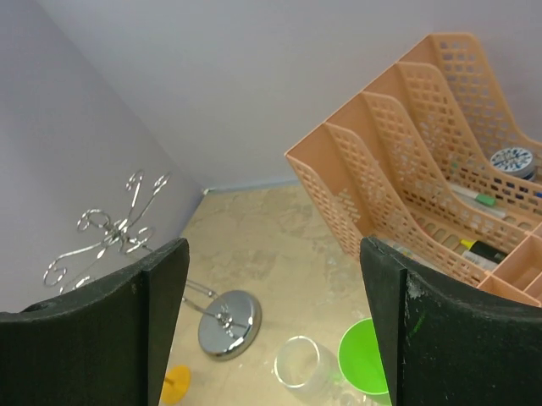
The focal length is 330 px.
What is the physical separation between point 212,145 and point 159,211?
0.264 metres

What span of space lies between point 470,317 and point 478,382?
0.045ft

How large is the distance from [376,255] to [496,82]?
1.755 feet

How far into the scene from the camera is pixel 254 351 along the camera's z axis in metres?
0.628

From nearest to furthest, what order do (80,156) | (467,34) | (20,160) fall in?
(467,34) < (20,160) < (80,156)

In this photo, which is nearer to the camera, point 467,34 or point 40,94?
point 467,34

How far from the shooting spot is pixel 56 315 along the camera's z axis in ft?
0.205

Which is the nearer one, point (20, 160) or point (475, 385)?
point (475, 385)

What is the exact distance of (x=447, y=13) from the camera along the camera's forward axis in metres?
0.515

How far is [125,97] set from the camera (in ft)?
3.056

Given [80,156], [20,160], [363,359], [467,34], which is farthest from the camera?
[80,156]

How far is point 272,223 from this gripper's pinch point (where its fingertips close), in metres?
0.700

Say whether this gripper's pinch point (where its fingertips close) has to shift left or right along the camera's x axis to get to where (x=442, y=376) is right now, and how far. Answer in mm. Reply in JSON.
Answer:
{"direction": "right", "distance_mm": 40}

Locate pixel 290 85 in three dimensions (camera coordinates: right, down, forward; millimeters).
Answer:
(29, -263, 716)

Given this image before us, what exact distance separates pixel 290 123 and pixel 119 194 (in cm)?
51.1

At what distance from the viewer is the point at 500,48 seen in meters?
0.525

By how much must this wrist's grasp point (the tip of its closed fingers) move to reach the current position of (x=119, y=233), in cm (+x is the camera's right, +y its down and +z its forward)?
(-23.2, 2.2, 34.2)

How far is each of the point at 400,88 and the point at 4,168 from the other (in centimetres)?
82.1

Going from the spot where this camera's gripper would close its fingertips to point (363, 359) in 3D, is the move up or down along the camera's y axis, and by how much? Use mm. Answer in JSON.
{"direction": "down", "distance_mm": 168}

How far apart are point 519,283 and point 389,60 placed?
0.423m

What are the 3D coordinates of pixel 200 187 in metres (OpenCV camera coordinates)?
(-0.263, -0.070, 1.147)

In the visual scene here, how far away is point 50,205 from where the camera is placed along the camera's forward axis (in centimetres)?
77.9

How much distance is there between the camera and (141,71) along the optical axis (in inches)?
32.81

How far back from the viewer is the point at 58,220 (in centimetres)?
78.8

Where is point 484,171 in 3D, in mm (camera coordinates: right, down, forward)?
(346, -60, 548)

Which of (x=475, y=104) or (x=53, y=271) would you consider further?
(x=53, y=271)

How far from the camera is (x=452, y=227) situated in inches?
23.00
